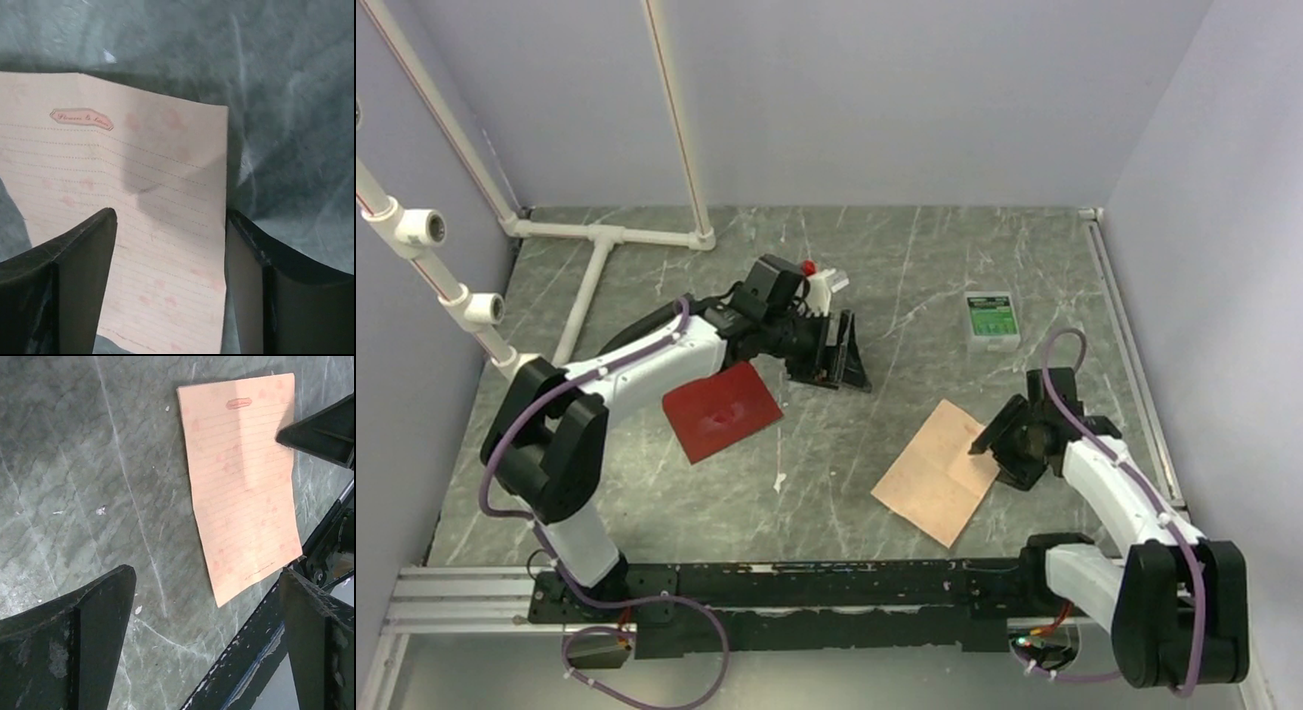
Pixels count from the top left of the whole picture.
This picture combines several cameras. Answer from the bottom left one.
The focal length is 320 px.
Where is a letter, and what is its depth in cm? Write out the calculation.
Pixel: (242, 475)
Edge pixels: (235, 380), (259, 581)
Span in the image = √((259 − 235)² + (581 − 380)²) = 202 px
Physical span ≈ 21.9 cm
Distance from the camera = focal length × physical span ÷ span in the image = 320 × 21.9 ÷ 202 = 34.7 cm
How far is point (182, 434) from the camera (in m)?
0.271
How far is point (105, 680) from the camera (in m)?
0.113
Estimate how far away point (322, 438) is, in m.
0.307
